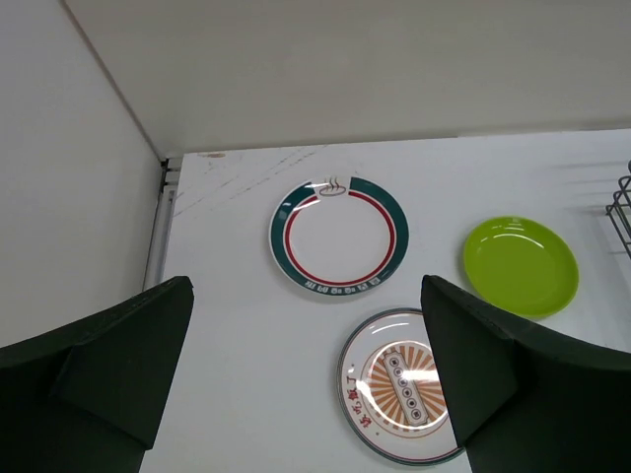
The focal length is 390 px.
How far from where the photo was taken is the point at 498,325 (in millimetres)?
92

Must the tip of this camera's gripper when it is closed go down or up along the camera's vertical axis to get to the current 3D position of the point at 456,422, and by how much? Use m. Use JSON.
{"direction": "down", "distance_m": 0.037}

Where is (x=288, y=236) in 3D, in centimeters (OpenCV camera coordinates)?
(-4.4, -0.9, 57.3)

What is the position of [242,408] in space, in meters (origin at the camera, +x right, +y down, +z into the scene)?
(-0.093, 0.202, 0.466)

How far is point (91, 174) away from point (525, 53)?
601mm

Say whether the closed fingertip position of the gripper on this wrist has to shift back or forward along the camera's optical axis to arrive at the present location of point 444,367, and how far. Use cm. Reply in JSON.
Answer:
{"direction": "back", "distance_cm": 2.6}

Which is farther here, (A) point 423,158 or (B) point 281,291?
(A) point 423,158

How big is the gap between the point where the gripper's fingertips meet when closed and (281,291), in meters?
0.393

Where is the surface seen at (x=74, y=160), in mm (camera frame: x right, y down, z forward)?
(-289, -97, 452)

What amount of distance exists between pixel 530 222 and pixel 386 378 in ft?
1.009

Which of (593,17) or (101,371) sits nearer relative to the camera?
(101,371)

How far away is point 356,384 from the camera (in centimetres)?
46.8

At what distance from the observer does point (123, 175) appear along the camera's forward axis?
0.566 meters

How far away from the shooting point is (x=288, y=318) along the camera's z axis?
517 millimetres

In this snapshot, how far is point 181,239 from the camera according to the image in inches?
22.94

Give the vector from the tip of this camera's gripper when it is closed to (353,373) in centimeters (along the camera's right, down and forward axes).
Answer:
(4.9, 14.6, 32.3)

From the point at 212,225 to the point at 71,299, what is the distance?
0.219 meters

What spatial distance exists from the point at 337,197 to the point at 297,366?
0.262 metres

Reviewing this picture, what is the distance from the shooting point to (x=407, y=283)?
53.3 centimetres

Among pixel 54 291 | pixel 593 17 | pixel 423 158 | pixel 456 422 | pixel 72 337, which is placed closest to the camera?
pixel 72 337

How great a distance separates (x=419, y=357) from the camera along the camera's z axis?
0.483m

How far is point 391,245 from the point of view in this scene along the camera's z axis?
1.832 ft

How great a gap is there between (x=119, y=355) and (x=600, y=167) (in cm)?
73.8

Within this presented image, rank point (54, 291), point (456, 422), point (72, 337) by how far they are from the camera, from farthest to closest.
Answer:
point (54, 291) → point (456, 422) → point (72, 337)

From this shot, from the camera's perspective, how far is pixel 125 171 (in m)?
0.573

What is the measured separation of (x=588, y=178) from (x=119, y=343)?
0.707 meters
